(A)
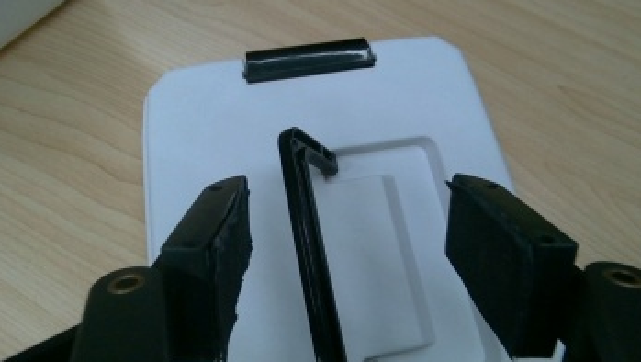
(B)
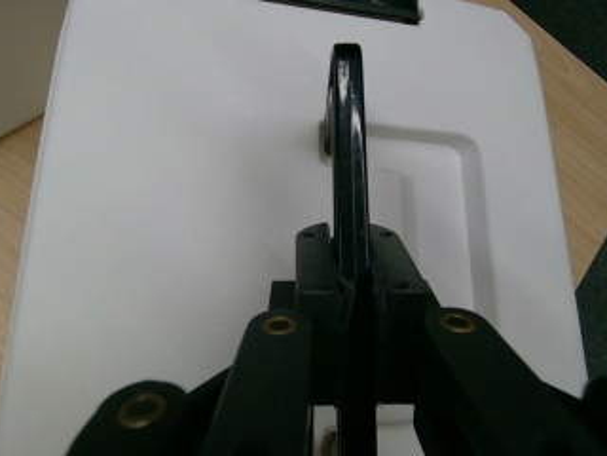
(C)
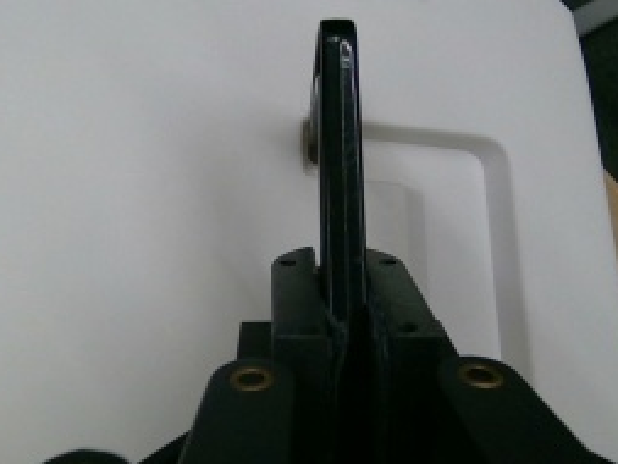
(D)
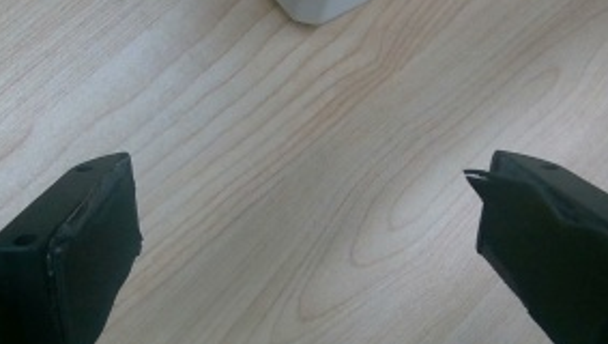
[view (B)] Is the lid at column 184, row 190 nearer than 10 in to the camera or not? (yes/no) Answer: yes
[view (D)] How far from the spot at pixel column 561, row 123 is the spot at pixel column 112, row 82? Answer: Around 7.7 in.
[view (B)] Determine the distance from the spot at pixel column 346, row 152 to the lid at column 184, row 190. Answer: I get 3.7 in.
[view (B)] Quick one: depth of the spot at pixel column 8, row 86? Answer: 9.7 in.
